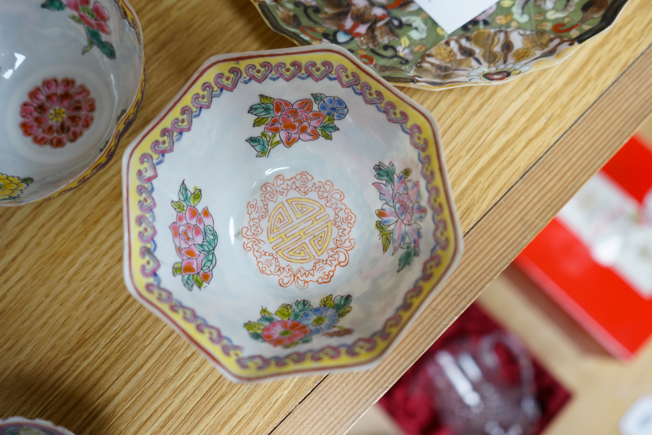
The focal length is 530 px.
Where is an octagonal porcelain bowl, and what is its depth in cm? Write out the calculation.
Pixel: (287, 213)
Edge pixels: (125, 247), (446, 182)
Apparent size = √((446 - 125)² + (247 - 182)²) = 328 px
Physical size ≈ 11.5 cm
Depth = focal length · physical size / apparent size = 530 · 11.5 / 328 = 18.6 cm
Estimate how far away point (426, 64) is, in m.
0.193
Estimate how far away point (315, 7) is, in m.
0.186
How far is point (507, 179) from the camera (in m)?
0.202
